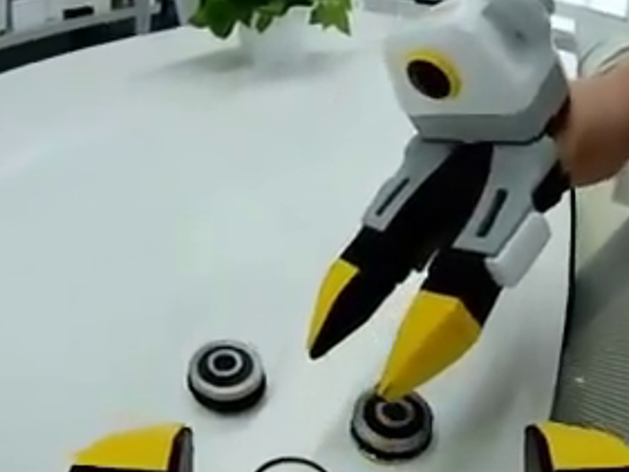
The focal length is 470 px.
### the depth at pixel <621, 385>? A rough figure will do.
9 inches

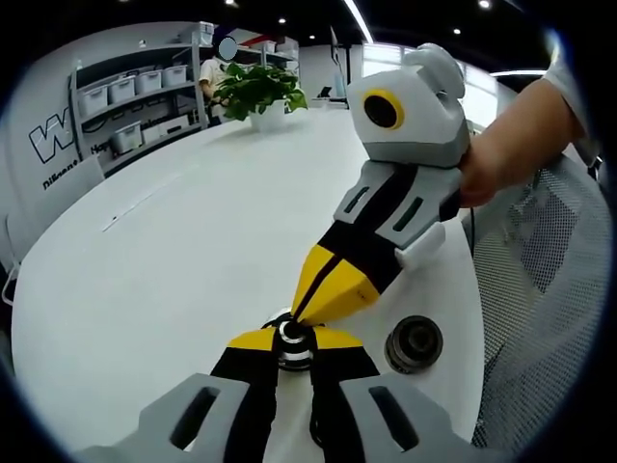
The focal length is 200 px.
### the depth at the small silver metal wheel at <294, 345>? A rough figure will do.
4 inches

